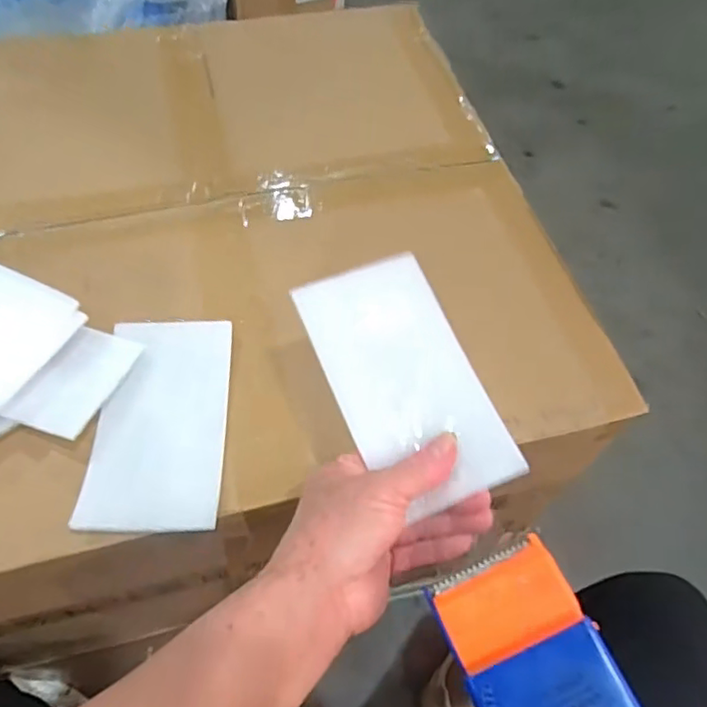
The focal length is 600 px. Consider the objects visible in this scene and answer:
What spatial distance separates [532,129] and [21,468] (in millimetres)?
1613

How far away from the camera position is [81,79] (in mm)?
575

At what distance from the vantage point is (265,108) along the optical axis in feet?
1.880

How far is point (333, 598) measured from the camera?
0.262 metres

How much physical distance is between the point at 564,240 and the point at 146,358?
1.187 meters

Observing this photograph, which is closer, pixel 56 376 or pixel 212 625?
pixel 212 625

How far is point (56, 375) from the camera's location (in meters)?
0.378

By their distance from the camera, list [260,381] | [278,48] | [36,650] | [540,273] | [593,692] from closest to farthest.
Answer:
[593,692] → [260,381] → [540,273] → [36,650] → [278,48]

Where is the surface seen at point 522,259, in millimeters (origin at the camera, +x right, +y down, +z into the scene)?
(133, -75, 477)

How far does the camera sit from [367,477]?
0.977 feet

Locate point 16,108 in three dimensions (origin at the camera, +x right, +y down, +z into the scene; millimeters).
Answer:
(-304, -221, 543)

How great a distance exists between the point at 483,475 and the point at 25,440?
0.917ft

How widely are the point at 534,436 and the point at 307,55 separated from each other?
18.25 inches

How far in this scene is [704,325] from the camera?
1162mm

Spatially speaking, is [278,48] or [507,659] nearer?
[507,659]

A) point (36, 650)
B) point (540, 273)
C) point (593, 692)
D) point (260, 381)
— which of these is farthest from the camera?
point (36, 650)

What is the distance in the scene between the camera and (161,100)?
0.565 meters

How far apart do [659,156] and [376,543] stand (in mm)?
1515

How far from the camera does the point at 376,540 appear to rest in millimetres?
274

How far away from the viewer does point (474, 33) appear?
5.937 ft

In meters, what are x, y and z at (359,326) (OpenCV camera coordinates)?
(0.004, -0.015, 0.345)

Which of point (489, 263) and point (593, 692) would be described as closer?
point (593, 692)

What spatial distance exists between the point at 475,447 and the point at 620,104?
150.0cm
